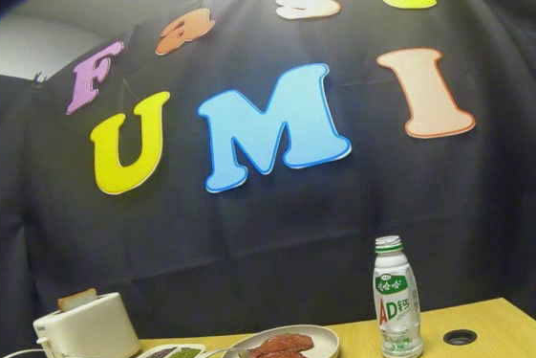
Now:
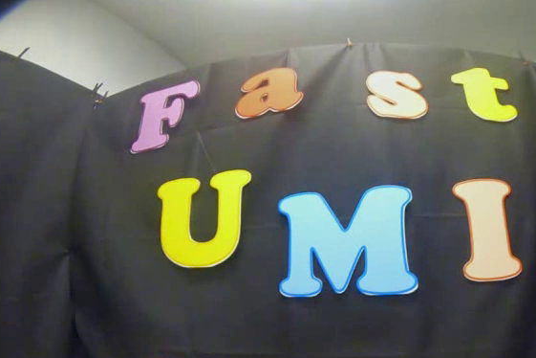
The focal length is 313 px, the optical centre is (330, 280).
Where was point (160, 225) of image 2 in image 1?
[94, 165]
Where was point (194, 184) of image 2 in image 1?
[120, 118]
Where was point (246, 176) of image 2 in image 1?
[165, 96]
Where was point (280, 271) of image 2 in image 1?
[205, 170]
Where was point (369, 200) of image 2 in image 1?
[285, 81]
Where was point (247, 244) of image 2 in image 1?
[172, 155]
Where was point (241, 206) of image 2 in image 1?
[162, 121]
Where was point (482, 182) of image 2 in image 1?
[407, 51]
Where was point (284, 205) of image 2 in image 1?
[203, 108]
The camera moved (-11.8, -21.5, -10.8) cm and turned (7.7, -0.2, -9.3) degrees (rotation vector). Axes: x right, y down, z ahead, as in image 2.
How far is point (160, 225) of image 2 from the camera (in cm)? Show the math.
In image 1: (94, 165)
Lens distortion: too large to triangulate
Depth by eye ≈ 81.4 cm
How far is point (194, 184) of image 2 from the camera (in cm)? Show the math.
In image 1: (120, 118)
Lens distortion: too large to triangulate
Depth by eye ≈ 81.0 cm
